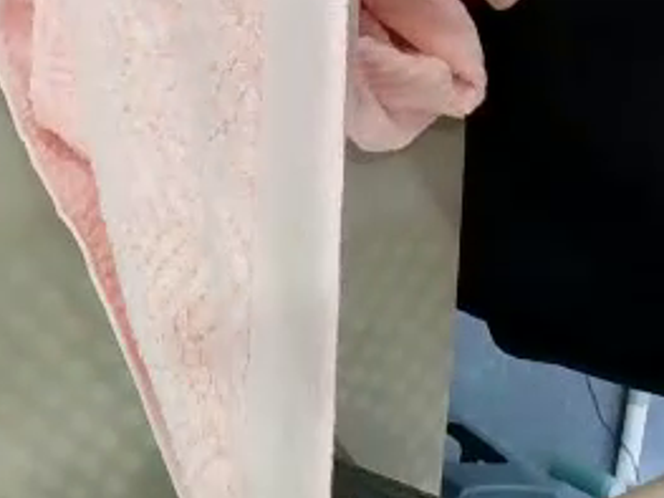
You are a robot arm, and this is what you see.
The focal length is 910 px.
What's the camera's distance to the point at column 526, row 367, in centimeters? 194.6
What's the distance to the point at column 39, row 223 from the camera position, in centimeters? 53.0
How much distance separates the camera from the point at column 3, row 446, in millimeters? 531
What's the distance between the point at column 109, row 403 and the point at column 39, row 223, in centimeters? 12.4
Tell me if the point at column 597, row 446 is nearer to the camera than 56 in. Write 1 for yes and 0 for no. 0
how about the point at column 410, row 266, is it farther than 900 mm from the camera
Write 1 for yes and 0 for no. 0
